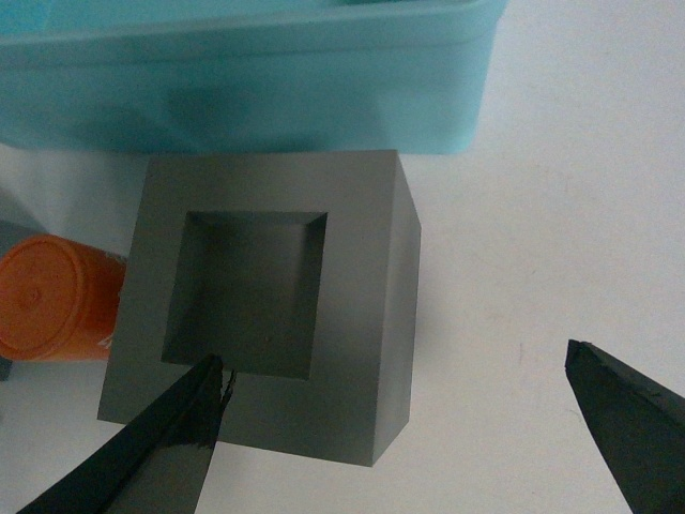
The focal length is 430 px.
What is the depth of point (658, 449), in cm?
7.4
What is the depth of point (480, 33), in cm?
12.1
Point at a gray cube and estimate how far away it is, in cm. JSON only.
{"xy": [274, 262], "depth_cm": 14.4}
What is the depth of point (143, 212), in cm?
15.1
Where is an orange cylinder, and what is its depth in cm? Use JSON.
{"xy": [60, 284], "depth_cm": 15.5}
